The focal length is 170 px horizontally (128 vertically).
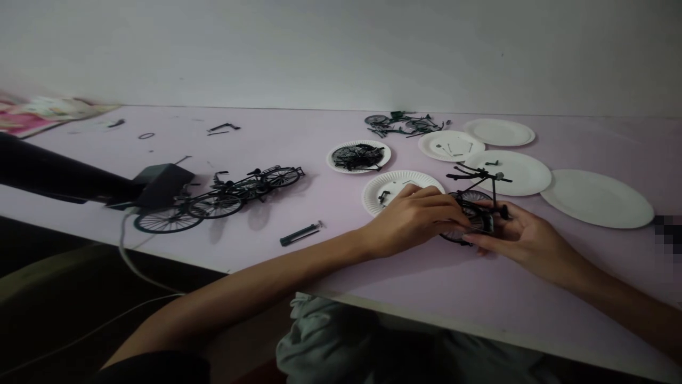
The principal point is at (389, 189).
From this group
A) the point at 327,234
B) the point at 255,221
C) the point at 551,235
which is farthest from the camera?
the point at 255,221

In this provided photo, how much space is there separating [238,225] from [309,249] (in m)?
0.20

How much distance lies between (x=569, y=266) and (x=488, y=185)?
18.9 centimetres

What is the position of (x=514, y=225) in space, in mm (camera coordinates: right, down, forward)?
(162, 61, 218)

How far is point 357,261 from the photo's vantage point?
0.19 meters

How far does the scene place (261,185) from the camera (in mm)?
318

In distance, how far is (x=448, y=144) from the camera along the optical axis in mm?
415

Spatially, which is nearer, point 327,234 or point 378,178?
point 327,234

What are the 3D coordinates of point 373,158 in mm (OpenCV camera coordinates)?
(-37, -93, 379)

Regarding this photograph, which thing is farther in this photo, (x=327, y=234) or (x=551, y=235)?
(x=327, y=234)

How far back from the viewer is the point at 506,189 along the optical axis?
30.8 centimetres

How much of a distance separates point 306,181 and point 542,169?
0.49m

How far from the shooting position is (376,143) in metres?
0.42

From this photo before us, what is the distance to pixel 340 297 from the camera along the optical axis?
0.693 feet

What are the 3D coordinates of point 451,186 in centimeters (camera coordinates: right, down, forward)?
(11.8, -0.9, 32.5)

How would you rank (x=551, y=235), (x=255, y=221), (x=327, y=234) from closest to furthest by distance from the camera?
(x=551, y=235) < (x=327, y=234) < (x=255, y=221)

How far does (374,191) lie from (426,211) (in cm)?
16.3

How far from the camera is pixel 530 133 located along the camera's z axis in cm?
42.1

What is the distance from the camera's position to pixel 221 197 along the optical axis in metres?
0.30

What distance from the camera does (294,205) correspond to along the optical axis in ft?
1.06

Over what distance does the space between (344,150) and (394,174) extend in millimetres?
157

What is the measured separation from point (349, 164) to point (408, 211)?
9.64 inches

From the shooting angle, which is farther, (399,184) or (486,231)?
(399,184)
